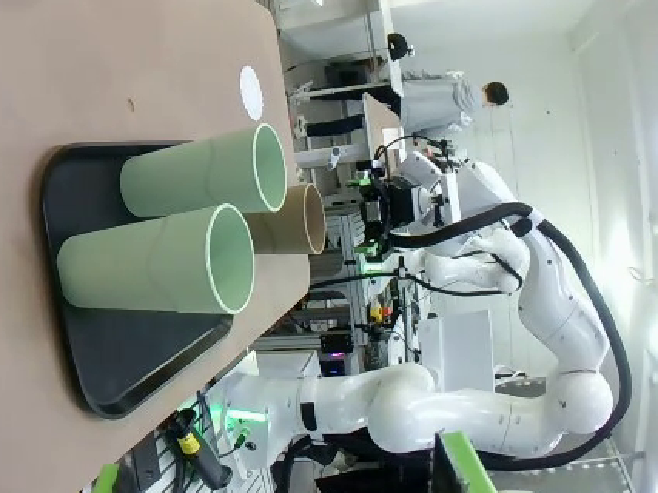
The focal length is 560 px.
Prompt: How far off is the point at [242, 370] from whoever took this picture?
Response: 108.6 cm

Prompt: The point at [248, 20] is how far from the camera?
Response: 104.5 cm

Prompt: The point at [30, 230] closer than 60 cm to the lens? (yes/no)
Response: yes

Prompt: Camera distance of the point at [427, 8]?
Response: 427.7 cm

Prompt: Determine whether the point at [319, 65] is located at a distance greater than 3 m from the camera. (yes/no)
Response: yes

